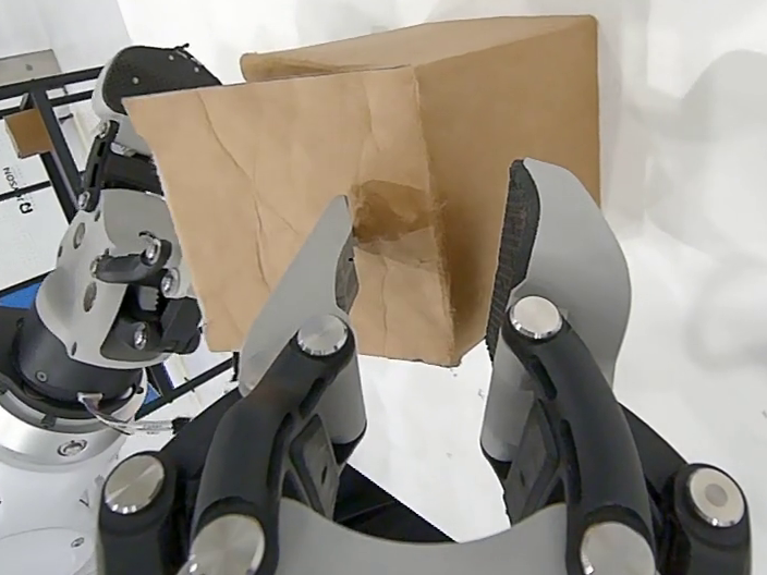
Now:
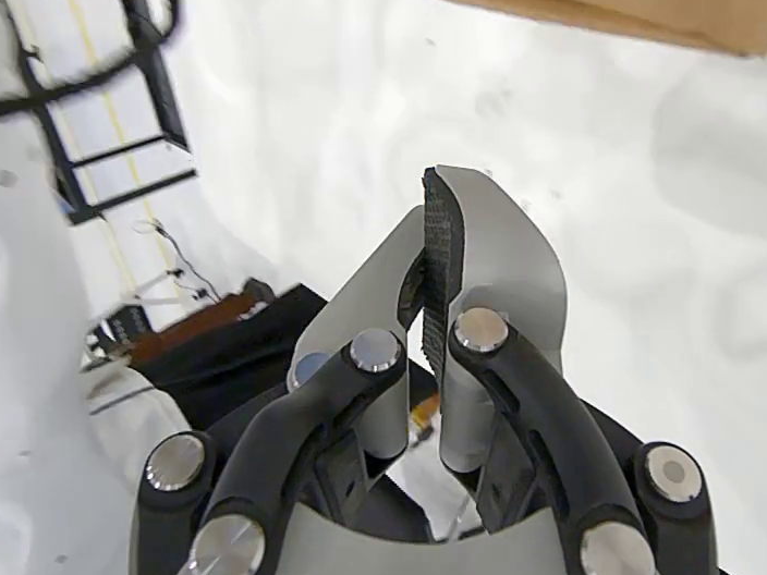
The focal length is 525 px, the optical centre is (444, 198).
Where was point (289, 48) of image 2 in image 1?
hidden
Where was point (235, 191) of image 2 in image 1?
hidden
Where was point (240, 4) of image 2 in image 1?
hidden
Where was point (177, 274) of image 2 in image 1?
hidden
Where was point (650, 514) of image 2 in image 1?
on the gripper
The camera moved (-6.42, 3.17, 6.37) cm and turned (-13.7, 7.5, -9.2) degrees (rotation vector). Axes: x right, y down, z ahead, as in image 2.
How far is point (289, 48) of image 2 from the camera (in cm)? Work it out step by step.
Same point in image 1: hidden, so can't triangulate
Depth ~ 31.4 cm
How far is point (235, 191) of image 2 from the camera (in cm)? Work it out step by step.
Same point in image 1: hidden, so can't triangulate
Depth ~ 46.1 cm
